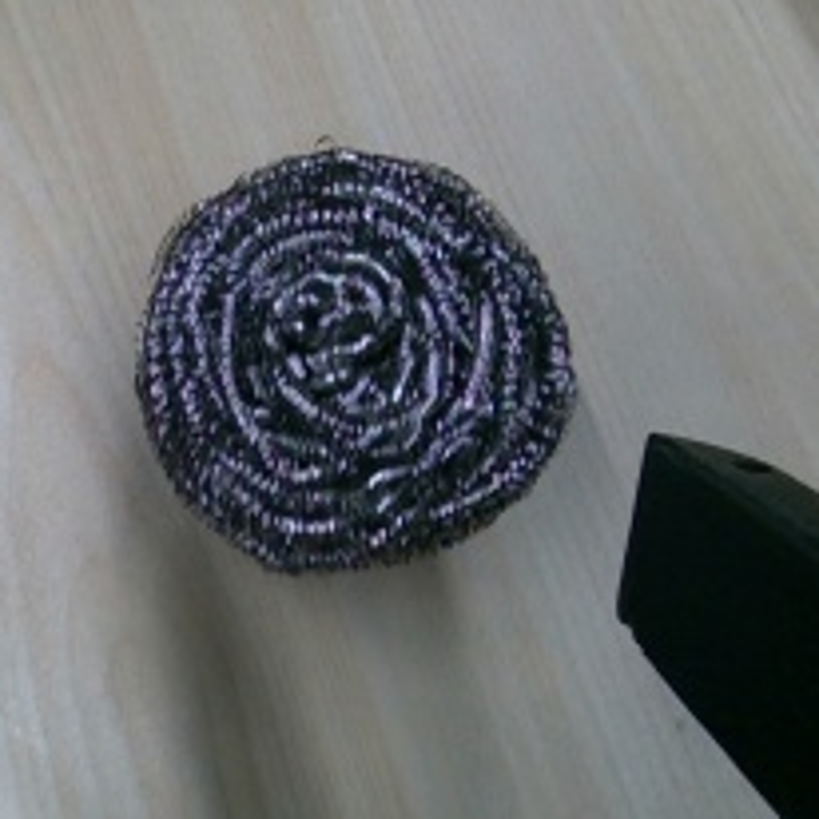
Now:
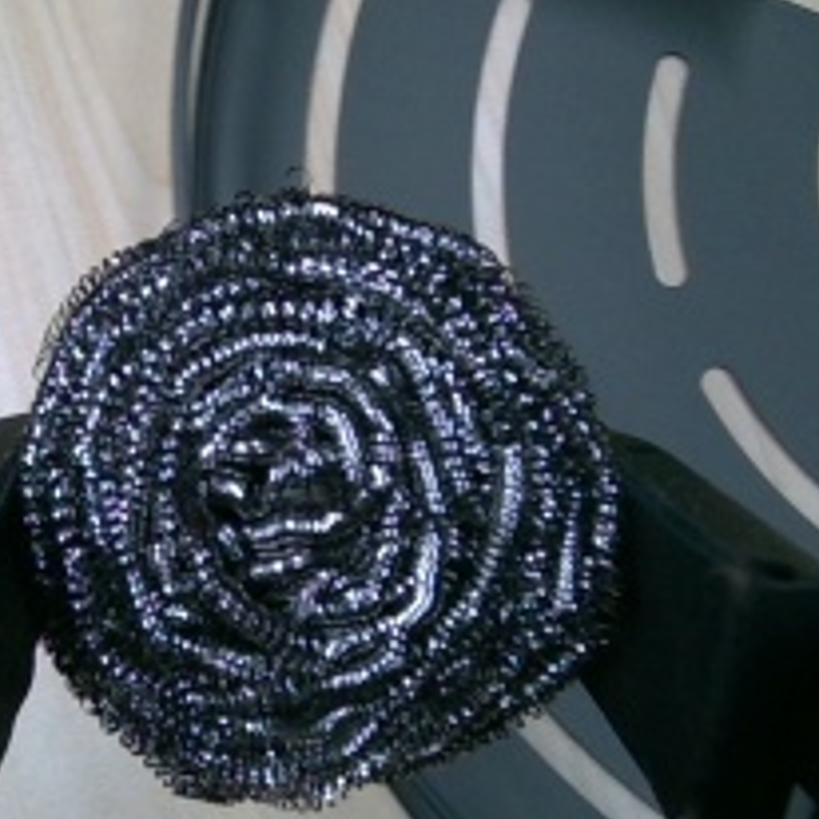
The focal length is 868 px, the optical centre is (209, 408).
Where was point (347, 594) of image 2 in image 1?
moved
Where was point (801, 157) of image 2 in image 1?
out of view
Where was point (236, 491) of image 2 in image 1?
moved
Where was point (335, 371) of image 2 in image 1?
moved
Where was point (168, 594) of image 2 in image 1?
moved
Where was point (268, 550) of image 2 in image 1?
moved
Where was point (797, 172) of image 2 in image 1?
out of view
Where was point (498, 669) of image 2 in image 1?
on the gripper
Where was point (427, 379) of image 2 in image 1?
moved
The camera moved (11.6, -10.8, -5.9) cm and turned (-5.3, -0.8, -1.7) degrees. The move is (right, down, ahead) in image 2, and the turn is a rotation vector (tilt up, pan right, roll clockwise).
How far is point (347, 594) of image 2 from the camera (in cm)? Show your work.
In image 1: it moved, so can't triangulate
Estimated depth ≈ 6.3 cm
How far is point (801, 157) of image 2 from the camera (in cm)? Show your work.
In image 1: out of view, so can't triangulate
Estimated depth ≈ 20.4 cm
